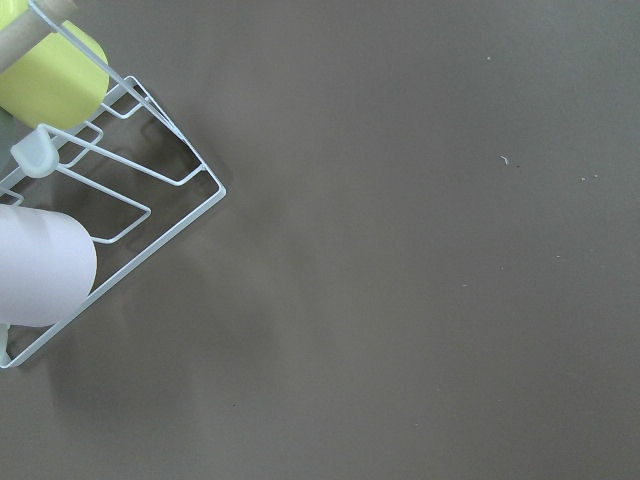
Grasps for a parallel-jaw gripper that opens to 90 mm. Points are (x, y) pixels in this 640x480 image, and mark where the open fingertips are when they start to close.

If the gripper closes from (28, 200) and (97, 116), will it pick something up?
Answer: Yes

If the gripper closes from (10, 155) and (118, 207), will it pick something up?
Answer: Yes

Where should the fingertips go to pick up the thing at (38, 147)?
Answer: [[67, 113], [68, 218]]

